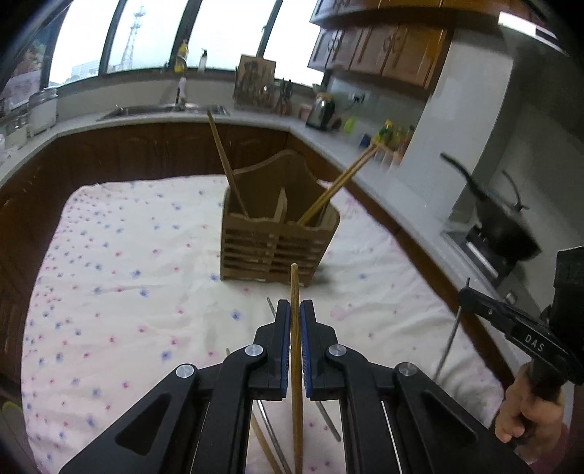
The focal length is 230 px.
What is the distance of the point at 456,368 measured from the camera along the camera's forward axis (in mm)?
297

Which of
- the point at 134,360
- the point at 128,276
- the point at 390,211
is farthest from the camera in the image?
the point at 390,211

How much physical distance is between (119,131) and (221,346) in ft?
3.840

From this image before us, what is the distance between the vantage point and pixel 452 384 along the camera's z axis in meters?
0.266

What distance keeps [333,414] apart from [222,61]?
1847mm

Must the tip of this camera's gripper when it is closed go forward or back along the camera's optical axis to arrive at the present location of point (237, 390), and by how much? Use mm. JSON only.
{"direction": "back", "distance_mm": 74}

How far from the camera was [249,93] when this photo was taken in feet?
4.199

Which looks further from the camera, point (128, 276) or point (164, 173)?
point (164, 173)

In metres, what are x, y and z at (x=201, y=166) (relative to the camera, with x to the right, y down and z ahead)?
(-0.454, -0.399, 1.035)

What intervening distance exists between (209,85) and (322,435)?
175.3 cm

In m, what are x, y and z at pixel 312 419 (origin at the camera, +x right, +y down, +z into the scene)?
(0.025, 0.205, 0.211)

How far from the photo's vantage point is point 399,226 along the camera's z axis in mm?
637

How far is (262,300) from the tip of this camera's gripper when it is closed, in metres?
0.215

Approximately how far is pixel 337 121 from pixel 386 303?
1.524 metres

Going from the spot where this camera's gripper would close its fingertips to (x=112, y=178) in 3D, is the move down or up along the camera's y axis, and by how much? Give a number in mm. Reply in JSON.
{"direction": "up", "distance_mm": 399}

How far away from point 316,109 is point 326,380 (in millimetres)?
1551

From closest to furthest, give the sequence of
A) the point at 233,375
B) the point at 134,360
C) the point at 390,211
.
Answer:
the point at 233,375
the point at 134,360
the point at 390,211

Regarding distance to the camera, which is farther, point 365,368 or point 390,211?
point 390,211

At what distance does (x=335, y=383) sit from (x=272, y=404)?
20.9 cm

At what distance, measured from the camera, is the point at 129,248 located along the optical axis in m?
0.330

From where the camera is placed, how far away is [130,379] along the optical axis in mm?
180

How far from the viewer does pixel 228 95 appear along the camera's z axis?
127.0 cm

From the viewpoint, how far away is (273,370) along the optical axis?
71 millimetres

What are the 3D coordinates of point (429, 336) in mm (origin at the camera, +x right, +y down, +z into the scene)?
(264, 174, 354)

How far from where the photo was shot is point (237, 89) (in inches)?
48.85

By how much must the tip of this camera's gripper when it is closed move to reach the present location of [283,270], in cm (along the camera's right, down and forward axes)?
(-1.2, 0.4, 21.8)
